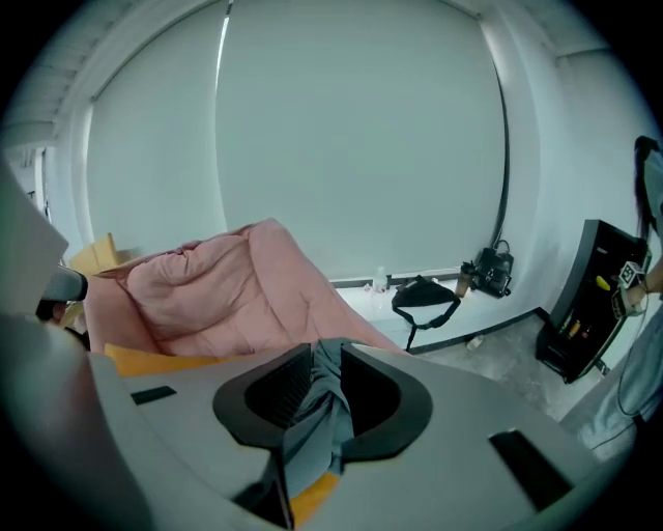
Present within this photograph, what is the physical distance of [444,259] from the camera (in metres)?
0.843

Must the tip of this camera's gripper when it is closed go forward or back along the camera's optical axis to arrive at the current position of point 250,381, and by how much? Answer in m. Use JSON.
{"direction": "back", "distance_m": 0.053}

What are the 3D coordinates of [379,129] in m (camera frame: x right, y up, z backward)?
(0.224, 0.594, -0.540)

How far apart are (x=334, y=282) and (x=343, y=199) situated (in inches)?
18.71

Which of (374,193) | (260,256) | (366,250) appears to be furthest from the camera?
(366,250)

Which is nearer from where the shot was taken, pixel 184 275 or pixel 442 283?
pixel 184 275

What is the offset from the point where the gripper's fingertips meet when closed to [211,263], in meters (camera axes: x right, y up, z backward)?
(-0.318, 0.055, -0.271)

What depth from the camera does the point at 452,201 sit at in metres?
0.691

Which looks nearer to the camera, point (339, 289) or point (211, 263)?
point (211, 263)

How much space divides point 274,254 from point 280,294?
0.122m

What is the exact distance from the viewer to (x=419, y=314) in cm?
71.6

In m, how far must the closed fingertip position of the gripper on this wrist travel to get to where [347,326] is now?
0.323

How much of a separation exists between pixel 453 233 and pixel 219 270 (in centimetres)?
113.1

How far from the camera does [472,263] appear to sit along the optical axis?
694mm

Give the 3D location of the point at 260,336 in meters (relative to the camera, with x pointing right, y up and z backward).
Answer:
(-0.205, -0.217, -0.427)

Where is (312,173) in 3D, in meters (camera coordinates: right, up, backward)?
(-0.069, 0.392, -0.615)

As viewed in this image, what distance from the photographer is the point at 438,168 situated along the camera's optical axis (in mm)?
616

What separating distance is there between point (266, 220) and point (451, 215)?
0.935 meters

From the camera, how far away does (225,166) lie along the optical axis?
1.843 ft

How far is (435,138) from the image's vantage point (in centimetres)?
54.9

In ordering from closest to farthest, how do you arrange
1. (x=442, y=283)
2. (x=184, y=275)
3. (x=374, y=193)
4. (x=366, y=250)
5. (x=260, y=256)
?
(x=184, y=275), (x=260, y=256), (x=374, y=193), (x=366, y=250), (x=442, y=283)

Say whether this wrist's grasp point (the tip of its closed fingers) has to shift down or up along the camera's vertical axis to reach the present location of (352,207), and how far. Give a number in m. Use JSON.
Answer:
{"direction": "up", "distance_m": 0.314}

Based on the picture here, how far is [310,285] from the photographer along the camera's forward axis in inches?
17.64

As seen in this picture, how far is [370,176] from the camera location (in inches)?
24.97

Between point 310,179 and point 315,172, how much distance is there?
0.038 m

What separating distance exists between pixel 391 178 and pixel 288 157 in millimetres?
466

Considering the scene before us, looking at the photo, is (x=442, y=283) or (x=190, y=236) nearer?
(x=190, y=236)
